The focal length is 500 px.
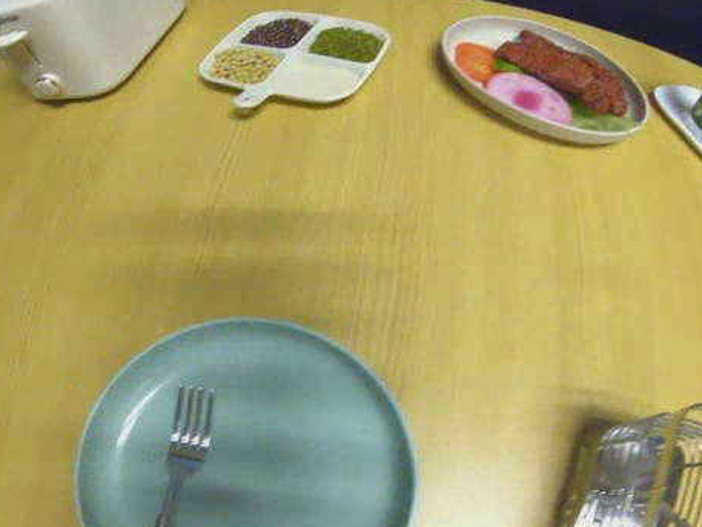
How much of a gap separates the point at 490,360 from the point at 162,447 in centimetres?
21.7

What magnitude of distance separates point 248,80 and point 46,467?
0.412 m

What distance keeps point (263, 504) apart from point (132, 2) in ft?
1.796

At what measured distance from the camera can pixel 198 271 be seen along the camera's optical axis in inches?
13.64

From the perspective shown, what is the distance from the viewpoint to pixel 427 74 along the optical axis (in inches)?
17.98

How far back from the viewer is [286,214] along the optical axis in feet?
1.215

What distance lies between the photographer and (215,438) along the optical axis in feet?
0.917

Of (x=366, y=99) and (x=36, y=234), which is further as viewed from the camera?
(x=366, y=99)

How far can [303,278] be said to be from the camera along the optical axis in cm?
34.1

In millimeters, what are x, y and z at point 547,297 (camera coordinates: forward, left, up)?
(329, -136, -20)

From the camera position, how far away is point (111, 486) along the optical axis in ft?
0.836

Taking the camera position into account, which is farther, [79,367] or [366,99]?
[366,99]

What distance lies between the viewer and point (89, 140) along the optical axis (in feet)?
1.417

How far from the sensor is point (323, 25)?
490 millimetres

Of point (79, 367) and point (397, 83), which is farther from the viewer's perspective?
point (397, 83)

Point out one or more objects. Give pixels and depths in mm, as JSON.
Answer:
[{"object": "toaster", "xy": [83, 22], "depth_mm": 375}, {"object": "round wooden worktop", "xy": [413, 245], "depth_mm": 352}]

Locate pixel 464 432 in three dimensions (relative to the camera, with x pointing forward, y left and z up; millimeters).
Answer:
(283, -72, -112)

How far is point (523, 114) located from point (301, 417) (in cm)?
33.0
